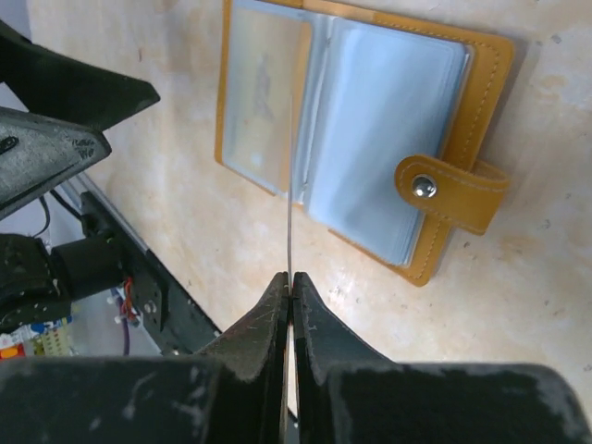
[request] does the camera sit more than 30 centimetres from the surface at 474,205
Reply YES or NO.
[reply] NO
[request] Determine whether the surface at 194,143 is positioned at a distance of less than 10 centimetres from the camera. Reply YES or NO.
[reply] NO
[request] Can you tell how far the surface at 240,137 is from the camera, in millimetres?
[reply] 233 millimetres
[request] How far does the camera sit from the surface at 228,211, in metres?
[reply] 0.28 metres
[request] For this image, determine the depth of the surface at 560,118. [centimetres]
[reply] 13 centimetres
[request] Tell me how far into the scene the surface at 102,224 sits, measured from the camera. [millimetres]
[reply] 465 millimetres
